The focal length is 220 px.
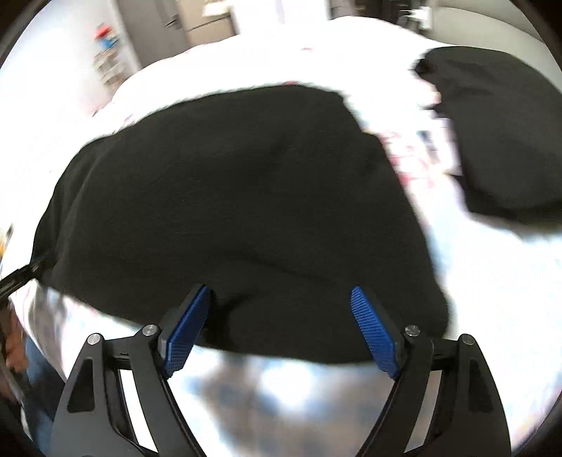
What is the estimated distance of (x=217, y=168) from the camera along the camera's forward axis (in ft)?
0.546

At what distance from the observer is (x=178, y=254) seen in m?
0.148

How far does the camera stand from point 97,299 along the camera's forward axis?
0.433 feet

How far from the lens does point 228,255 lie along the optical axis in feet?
0.492

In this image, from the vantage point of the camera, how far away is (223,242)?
150mm

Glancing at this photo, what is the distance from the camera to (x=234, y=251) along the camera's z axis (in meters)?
0.149

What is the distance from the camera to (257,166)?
0.548 feet

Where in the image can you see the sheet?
(492, 299)

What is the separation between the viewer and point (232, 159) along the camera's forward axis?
0.166 m
